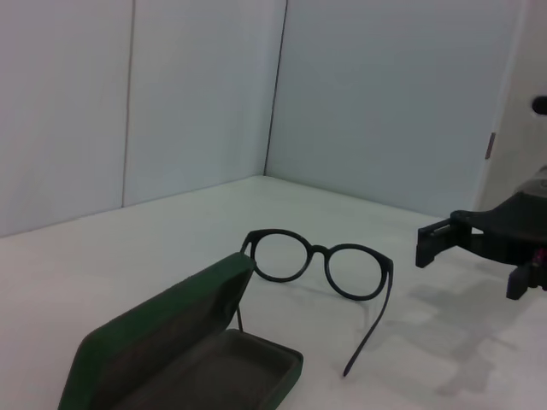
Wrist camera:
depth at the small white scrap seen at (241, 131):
no small white scrap in this image
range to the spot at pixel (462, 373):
409 mm
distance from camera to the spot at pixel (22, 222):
556 mm
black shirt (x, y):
not in the image
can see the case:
yes
